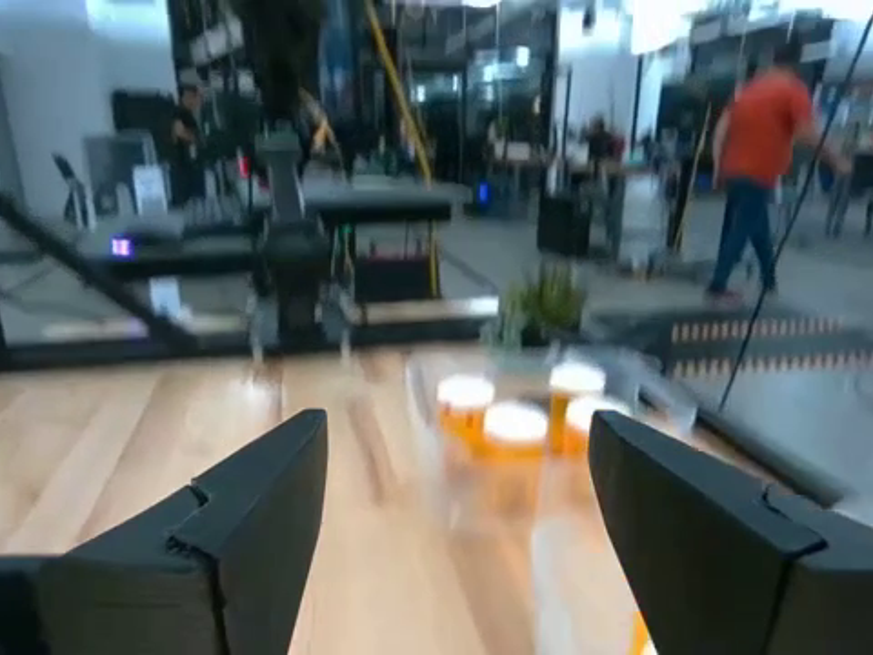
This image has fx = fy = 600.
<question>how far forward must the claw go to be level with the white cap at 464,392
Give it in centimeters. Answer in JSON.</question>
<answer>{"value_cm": 32.5}</answer>
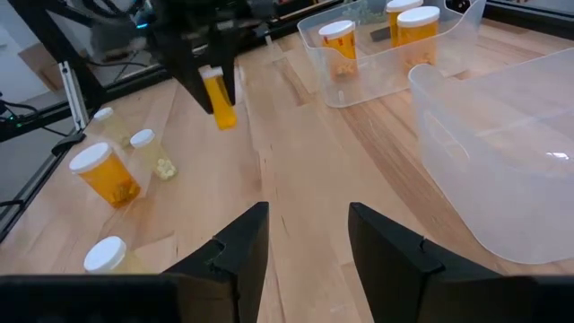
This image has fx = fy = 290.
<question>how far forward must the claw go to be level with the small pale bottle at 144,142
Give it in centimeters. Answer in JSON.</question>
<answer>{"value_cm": 21.2}</answer>
